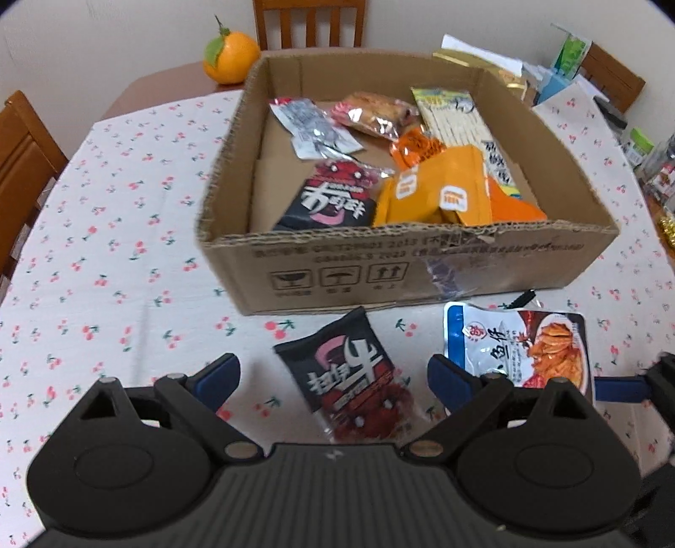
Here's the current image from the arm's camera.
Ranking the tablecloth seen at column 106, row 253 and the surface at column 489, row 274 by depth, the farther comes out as the tablecloth seen at column 106, row 253.
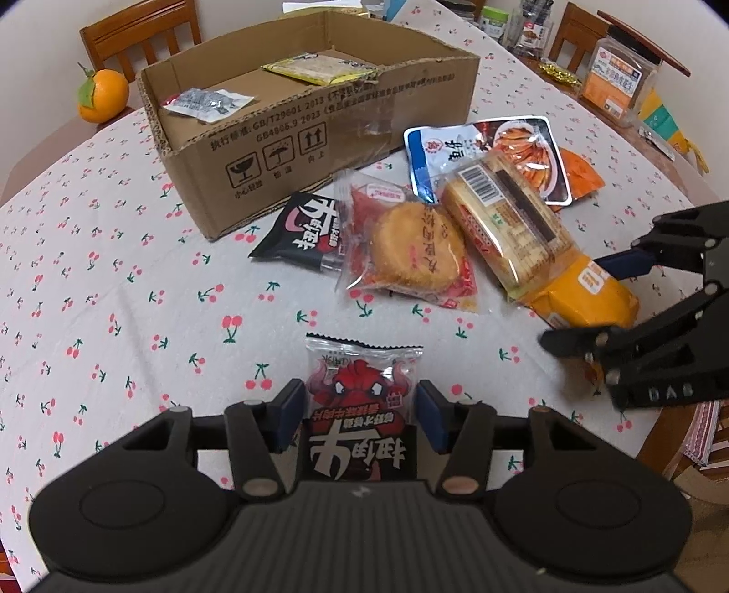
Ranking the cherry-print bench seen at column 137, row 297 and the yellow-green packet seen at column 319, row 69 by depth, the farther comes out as the yellow-green packet.
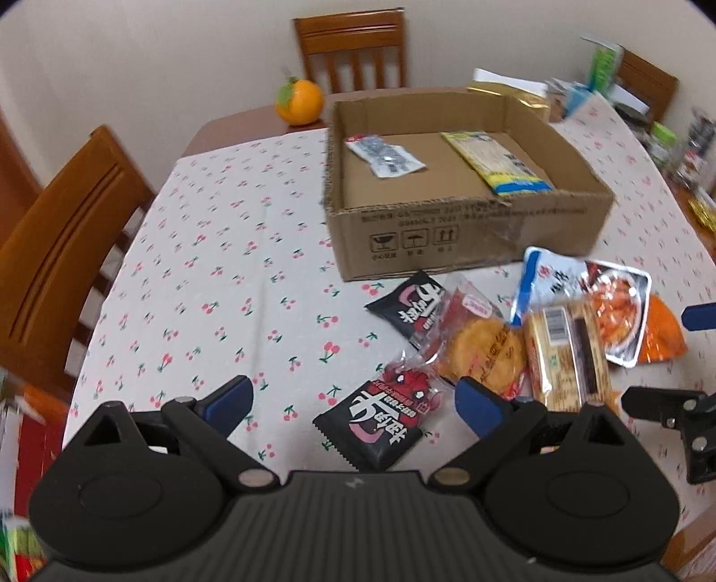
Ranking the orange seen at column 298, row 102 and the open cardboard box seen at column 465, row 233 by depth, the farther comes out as the orange.
